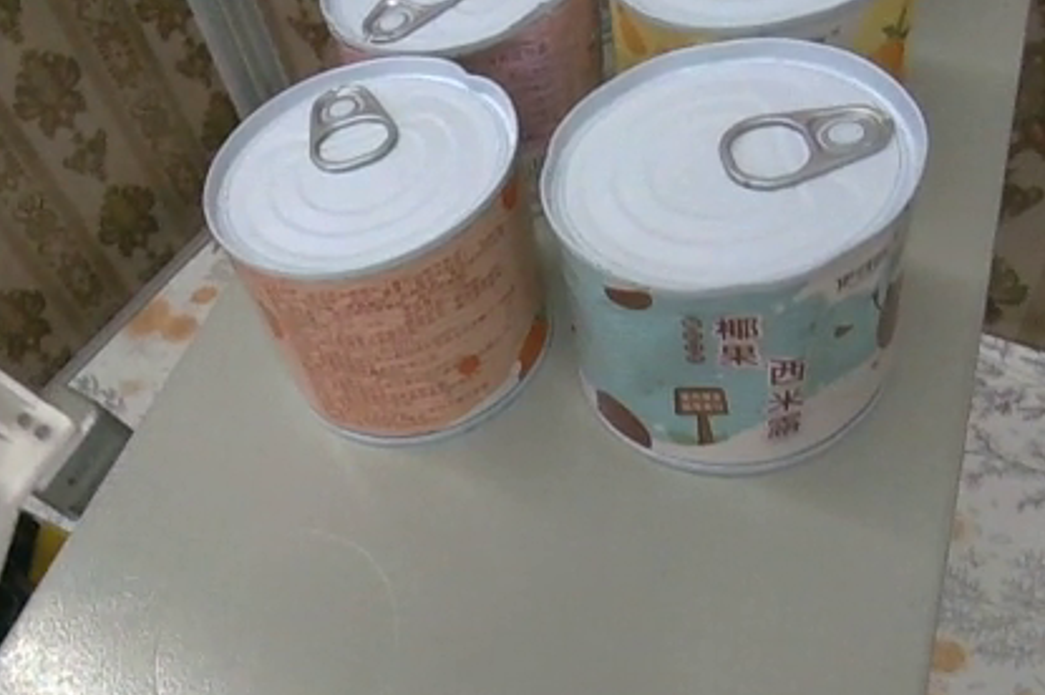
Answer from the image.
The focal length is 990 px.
Query: If the hand sits mid-frame, which side of it, left or right, has less room to spare because of the pale blue can at <739, 346>?
Result: right
Query: Is this statement true or false: the pale blue can at <739, 346> is not to the right of the orange-labelled can at <386, 308>?
Result: false
